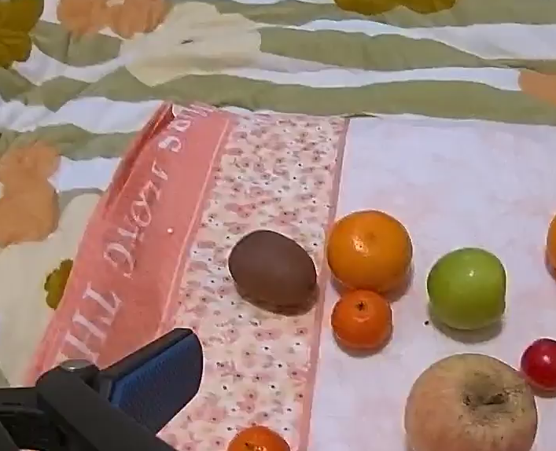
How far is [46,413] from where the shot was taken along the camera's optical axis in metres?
0.093

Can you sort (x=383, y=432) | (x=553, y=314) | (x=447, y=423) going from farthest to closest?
(x=553, y=314)
(x=383, y=432)
(x=447, y=423)

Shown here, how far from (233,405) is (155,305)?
99mm

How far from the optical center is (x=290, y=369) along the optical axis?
37.5cm

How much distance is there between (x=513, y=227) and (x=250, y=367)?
224 mm

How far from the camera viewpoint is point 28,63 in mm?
1011

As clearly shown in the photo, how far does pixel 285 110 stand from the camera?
88.1cm

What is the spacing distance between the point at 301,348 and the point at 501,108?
1.846 feet

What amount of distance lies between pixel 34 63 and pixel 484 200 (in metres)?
0.893

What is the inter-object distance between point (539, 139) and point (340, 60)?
49.0 cm

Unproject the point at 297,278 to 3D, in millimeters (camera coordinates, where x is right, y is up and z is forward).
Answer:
(13, -35, 393)

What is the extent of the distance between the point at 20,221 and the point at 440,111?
61.7cm

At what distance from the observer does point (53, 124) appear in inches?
36.83

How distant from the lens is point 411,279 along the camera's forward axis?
0.408 m

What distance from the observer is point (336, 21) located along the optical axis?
0.992 metres

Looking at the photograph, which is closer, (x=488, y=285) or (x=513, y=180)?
(x=488, y=285)

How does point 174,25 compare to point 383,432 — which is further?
point 174,25

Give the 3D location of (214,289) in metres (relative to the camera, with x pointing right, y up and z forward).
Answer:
(-0.047, -0.046, 0.424)

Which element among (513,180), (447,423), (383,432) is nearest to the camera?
(447,423)

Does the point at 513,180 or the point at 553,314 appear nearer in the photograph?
the point at 553,314

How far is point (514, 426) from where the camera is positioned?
26.7cm

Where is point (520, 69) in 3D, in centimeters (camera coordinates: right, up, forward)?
(38.0, 25.0, 85.6)

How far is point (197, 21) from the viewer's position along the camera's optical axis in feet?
3.410
